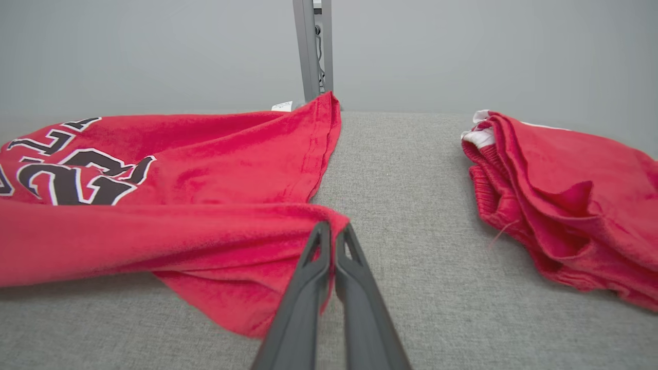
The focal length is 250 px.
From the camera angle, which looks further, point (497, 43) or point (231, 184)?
point (497, 43)

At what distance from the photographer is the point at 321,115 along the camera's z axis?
26.5 centimetres

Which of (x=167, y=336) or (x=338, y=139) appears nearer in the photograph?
(x=167, y=336)

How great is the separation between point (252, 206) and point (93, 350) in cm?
10.6

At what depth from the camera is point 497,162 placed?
17.3cm

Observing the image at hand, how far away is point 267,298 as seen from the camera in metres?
0.131

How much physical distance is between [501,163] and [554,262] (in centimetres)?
6.9

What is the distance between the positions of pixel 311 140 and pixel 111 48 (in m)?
0.619

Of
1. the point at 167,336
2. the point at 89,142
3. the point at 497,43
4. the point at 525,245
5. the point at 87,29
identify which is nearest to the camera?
the point at 167,336

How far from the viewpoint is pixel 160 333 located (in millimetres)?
127

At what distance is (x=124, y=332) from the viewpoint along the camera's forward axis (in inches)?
5.02

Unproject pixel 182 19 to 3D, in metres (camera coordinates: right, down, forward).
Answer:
(-0.286, -0.363, 0.488)

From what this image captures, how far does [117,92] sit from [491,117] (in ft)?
2.636

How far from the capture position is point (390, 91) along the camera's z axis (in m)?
0.552

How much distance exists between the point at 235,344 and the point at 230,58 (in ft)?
1.903

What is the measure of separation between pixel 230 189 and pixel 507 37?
562 mm

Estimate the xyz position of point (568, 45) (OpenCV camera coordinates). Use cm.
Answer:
(44.2, -29.1, 44.2)

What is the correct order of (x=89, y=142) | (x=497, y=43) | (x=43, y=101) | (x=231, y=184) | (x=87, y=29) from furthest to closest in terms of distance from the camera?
1. (x=43, y=101)
2. (x=87, y=29)
3. (x=497, y=43)
4. (x=89, y=142)
5. (x=231, y=184)

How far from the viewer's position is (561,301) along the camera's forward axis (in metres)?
0.133

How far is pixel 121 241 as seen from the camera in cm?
13.0

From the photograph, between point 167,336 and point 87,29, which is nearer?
point 167,336

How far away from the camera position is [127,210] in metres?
0.143

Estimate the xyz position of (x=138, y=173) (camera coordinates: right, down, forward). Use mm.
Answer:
(-149, -24, 198)
